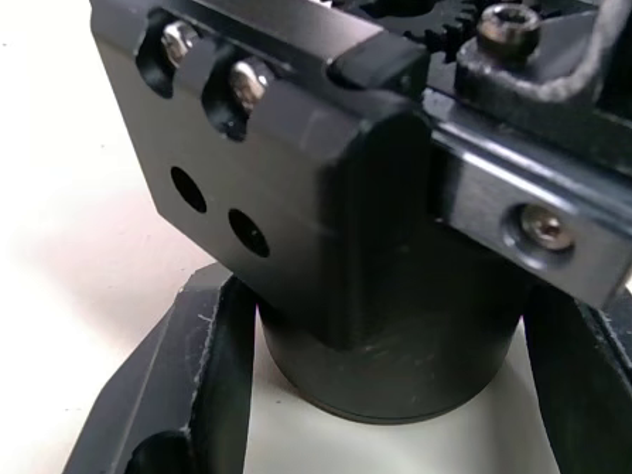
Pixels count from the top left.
Roughly how far is pixel (x=492, y=353) from pixel (x=151, y=256) in the actual scene? Measure in m. 0.071 m.
Roughly how far is pixel (x=382, y=368) from pixel (x=494, y=430) in the actual scene? Measure in m. 0.030 m.
Roughly how far is pixel (x=615, y=467) from pixel (x=120, y=84) in the actual scene? Measure in m. 0.070 m.
Report the depth value at pixel (x=492, y=353). Measure in m. 0.080 m.
Relative to the camera, is pixel (x=151, y=256) nearer than pixel (x=382, y=368)? No.
does pixel (x=455, y=343) sit further than 0.14 m away from the lens No.
Along the viewing direction, how far away is pixel (x=120, y=84)? Measure in m. 0.063 m.
